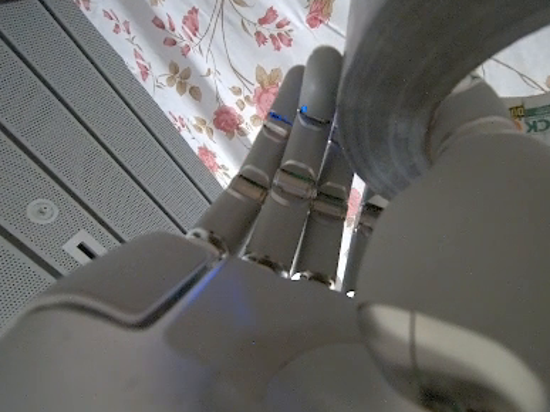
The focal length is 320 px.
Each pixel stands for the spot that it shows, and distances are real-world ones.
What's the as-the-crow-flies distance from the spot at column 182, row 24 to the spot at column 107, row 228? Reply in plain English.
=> Roughly 0.88 m in a straight line.
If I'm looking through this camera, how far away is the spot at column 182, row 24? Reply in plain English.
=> 0.52 m or so.
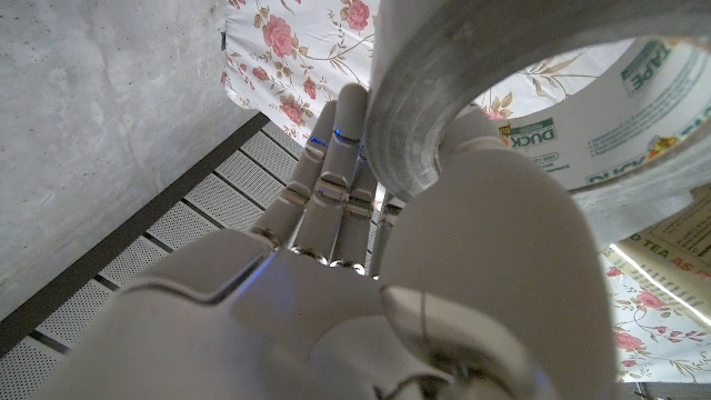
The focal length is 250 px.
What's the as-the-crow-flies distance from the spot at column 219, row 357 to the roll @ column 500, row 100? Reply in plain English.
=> Roughly 0.55 m in a straight line.
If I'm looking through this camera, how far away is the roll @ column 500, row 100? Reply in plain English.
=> 0.46 m or so.
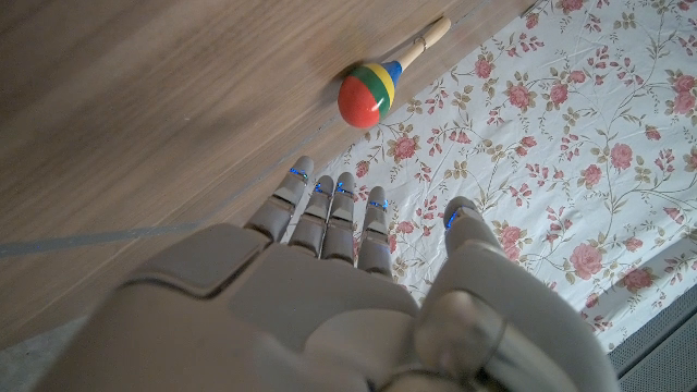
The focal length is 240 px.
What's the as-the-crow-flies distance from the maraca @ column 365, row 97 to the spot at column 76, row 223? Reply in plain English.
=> Roughly 0.26 m in a straight line.
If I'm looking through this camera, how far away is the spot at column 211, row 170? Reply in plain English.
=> 0.25 m or so.
